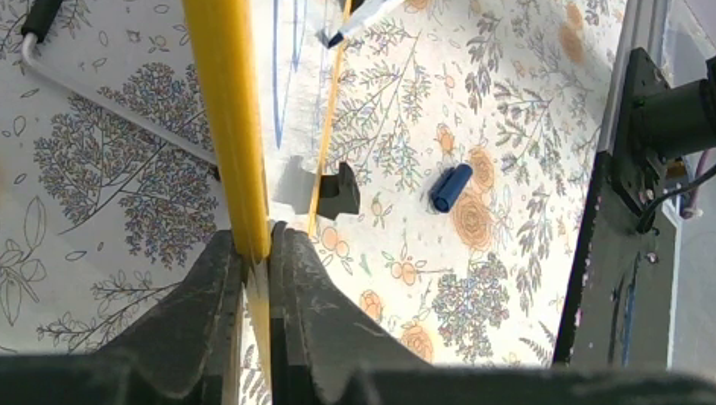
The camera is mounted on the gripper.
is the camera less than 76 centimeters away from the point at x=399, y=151 yes
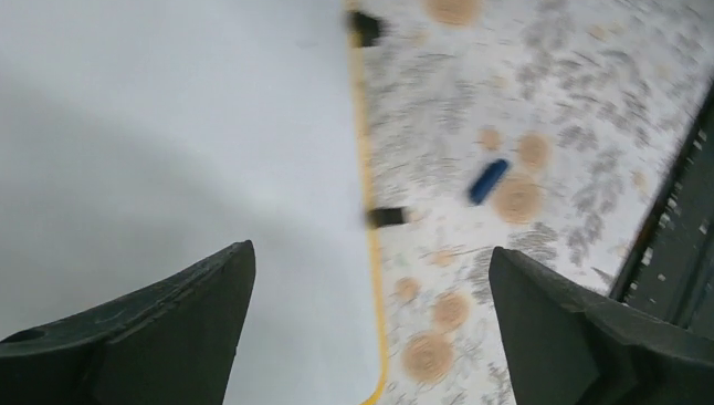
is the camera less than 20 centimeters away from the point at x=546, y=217 no
